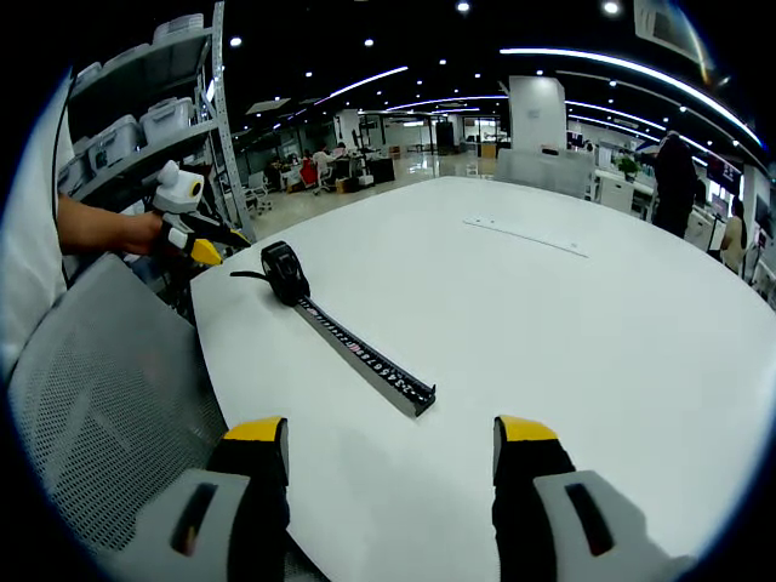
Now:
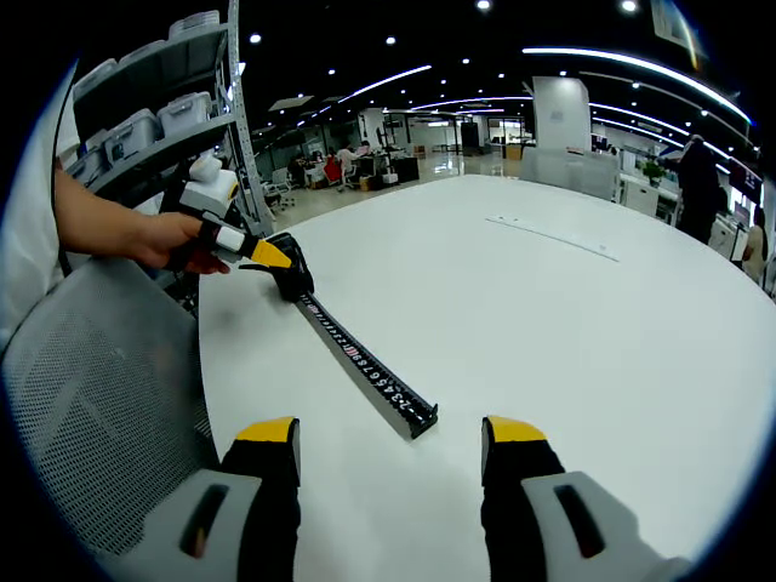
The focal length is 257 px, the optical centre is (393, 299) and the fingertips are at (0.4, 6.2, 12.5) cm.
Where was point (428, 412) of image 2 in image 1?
[428, 392]
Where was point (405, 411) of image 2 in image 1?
[408, 394]
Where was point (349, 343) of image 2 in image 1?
[351, 341]
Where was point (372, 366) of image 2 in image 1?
[375, 359]
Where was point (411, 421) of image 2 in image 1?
[415, 401]
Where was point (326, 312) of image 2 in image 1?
[325, 314]
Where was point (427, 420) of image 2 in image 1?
[427, 399]
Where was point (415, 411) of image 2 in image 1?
[416, 393]
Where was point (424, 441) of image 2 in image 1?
[427, 418]
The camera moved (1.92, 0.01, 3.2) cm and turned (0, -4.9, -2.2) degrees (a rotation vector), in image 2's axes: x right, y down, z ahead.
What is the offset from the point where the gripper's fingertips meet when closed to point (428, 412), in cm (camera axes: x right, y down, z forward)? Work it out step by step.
Match in image 1: (428, 392)
Lens distortion: small
With the camera's turn undone = (428, 392) rotated by (0, 4.9, 2.2) degrees = (447, 395)
Parallax in x = 447 - 428 = 19 px
Pixels from centre = 447 - 393 = 54 px
Depth = (focal length * move right - pixels from centre * move ahead) / parallax = (257 * 1.92 - 54 * 3.2) / 19 = (493.44 - 172.8) / 19 = 320.64 / 19 = 16.9 cm
Right of the camera ~ 2.5 cm
Down from the camera ~ 8.0 cm
From the fingertips = (right, down, depth) - fingertips = (2.5, 8.0, 16.9) - (0.4, 6.2, 12.5) = (2.1, 1.8, 4.4) cm
Is that point where the fingertips would close? no
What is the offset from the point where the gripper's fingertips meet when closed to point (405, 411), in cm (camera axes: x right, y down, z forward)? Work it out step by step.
Match in image 1: (408, 394)
Lens distortion: small
With the camera's turn undone = (408, 394) rotated by (0, 4.9, 2.2) degrees = (427, 396)
Parallax in x = 427 - 405 = 22 px
Pixels from centre = 427 - 393 = 34 px
Depth = (focal length * move right - pixels from centre * move ahead) / parallax = (257 * 1.92 - 34 * 3.2) / 22 = (493.44 - 108.8) / 22 = 384.64 / 22 = 17.5 cm
Right of the camera ~ 0.9 cm
Down from the camera ~ 8.2 cm
From the fingertips = (right, down, depth) - fingertips = (0.9, 8.2, 17.5) - (0.4, 6.2, 12.5) = (0.5, 2.0, 5.0) cm
Is that point where the fingertips would close? no
